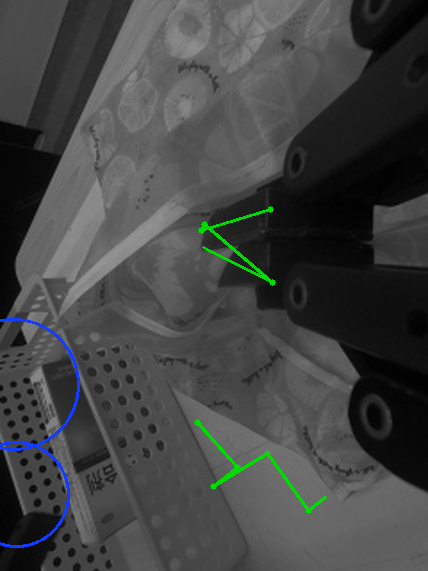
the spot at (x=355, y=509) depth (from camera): 244 millimetres
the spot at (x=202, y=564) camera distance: 269 millimetres
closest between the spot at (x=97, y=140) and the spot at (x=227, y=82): The spot at (x=227, y=82)
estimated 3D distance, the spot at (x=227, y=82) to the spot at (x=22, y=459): 424 millimetres
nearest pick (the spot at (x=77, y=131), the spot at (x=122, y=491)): The spot at (x=122, y=491)
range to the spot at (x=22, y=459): 418 millimetres
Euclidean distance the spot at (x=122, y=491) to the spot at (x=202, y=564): 79 millimetres
